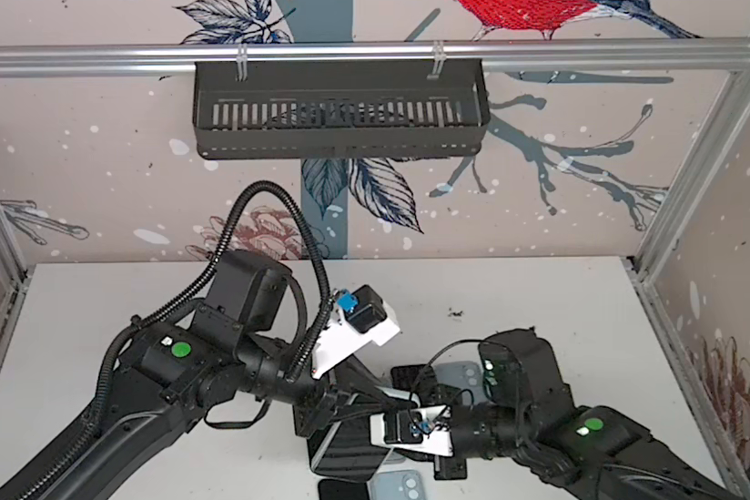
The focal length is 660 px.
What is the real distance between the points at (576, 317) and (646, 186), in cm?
26.2
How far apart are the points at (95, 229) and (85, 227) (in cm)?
1.9
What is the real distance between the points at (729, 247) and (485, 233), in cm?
38.8
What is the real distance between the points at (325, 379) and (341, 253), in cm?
69.3
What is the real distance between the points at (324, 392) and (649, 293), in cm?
94.5
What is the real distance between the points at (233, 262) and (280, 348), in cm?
9.9
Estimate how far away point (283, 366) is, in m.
0.616
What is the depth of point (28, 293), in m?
1.229
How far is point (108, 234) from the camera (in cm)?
124.6
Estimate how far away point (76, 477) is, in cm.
46.5
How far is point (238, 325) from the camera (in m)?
0.570
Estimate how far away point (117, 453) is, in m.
0.486
